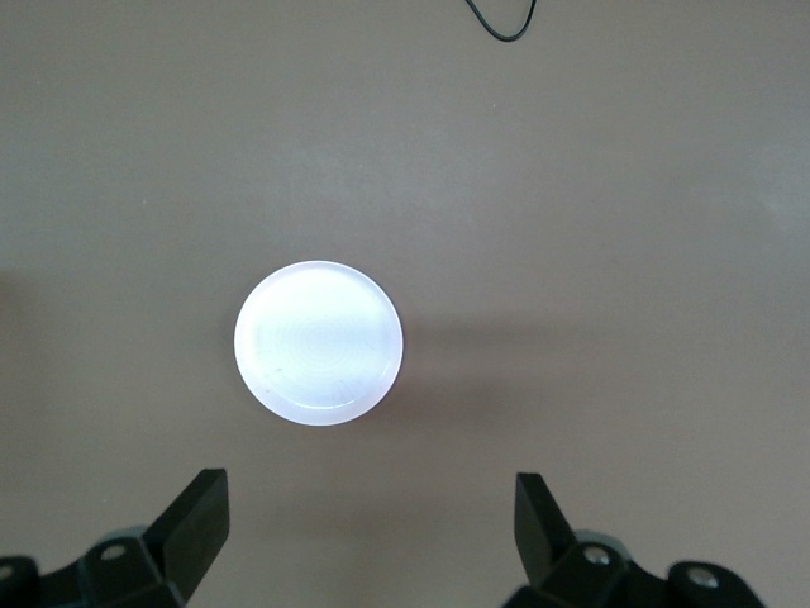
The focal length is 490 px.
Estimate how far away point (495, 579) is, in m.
0.59
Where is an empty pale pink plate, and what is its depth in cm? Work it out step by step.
Location: (319, 341)
Opposite edges: (234, 343), (403, 343)
Apparent span = 403 - 234 = 169 px
Actual span ~ 18.7 cm
Depth = focal length * actual span / apparent span = 490 * 18.7 / 169 = 54.2 cm
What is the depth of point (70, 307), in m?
0.55
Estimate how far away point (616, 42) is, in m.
0.53
